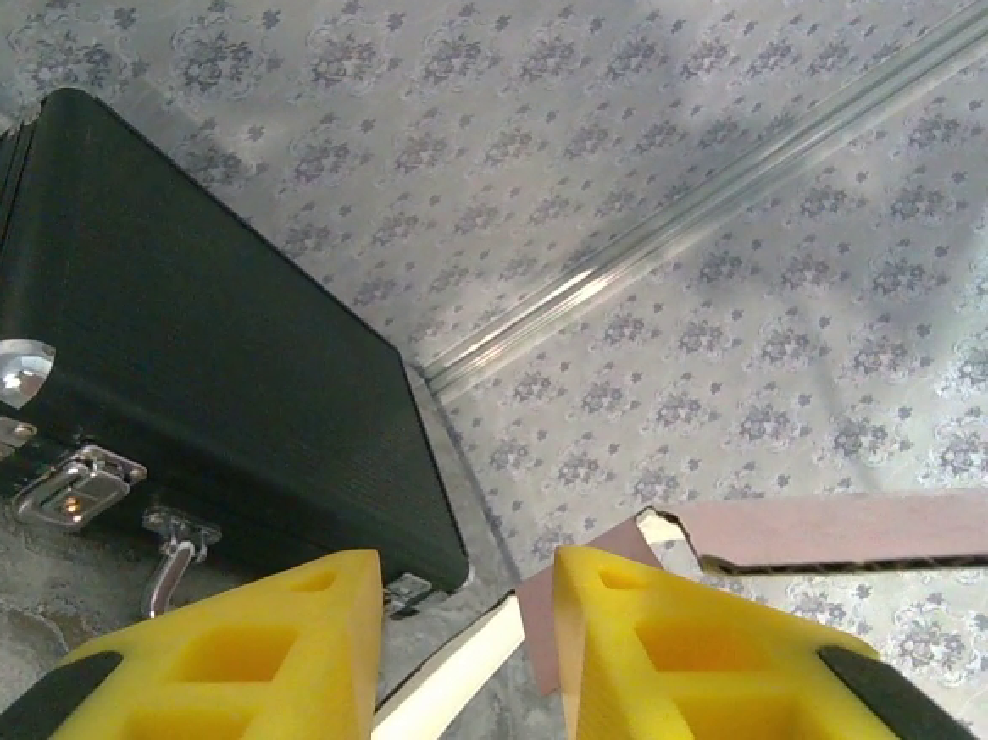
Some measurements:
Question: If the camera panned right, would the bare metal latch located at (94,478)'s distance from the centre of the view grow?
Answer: yes

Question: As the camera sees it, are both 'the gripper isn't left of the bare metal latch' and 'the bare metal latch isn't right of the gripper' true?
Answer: yes

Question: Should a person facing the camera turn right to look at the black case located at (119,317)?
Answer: yes

